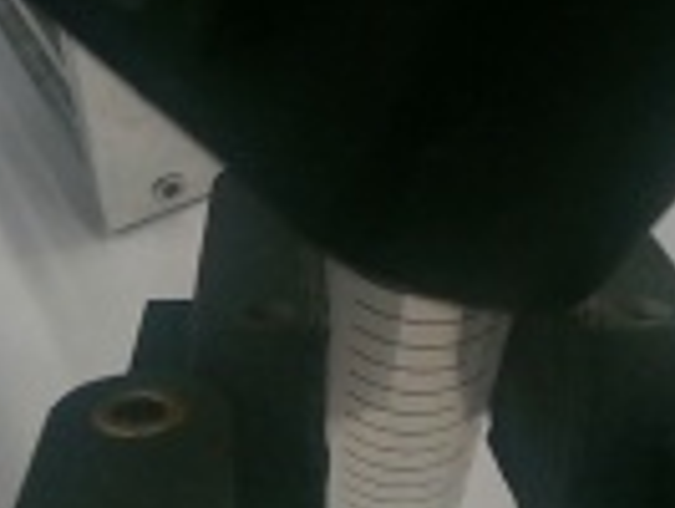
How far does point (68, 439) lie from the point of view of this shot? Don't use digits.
three inches
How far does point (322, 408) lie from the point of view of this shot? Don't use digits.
three inches
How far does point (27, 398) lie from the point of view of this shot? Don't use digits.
nine inches
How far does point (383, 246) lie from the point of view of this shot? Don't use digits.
three inches
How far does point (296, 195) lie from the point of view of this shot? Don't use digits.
three inches
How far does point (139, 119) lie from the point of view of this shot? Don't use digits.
nine inches
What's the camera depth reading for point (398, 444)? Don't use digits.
four inches
